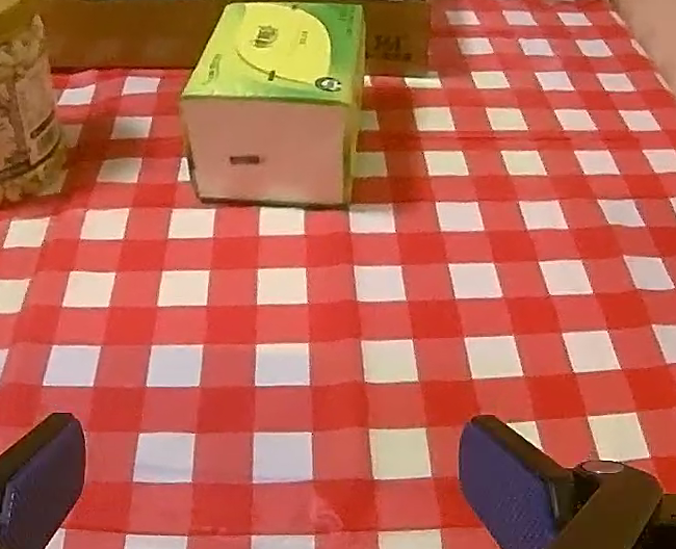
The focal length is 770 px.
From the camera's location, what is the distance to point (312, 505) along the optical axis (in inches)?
13.04

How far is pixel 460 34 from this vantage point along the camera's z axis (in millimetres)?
640

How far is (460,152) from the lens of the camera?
51.9 centimetres

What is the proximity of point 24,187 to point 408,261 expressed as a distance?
25.2 cm

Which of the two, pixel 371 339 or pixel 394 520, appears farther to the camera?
pixel 371 339

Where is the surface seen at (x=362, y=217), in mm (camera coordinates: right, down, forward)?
(15, -34, 470)

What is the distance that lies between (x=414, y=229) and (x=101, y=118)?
0.816 ft

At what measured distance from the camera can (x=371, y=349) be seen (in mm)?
397

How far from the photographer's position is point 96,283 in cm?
42.6

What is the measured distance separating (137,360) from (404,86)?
1.011 feet

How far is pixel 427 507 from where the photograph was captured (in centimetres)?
33.1

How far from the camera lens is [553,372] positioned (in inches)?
15.22

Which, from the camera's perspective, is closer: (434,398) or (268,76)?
(434,398)

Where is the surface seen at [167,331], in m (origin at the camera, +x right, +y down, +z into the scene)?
(-0.089, 0.030, 0.403)

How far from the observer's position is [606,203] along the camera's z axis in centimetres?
48.4

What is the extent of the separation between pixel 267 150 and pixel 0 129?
6.62 inches

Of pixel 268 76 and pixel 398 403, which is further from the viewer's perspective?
pixel 268 76

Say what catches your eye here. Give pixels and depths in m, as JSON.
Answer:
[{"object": "box", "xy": [234, 33], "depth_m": 0.469}]
